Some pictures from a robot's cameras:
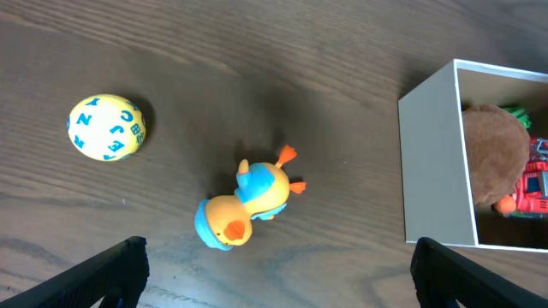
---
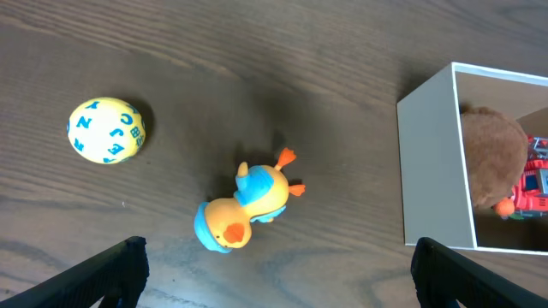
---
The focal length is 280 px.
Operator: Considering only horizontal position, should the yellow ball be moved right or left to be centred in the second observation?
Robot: right
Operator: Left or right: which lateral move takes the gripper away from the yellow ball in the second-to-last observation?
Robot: right
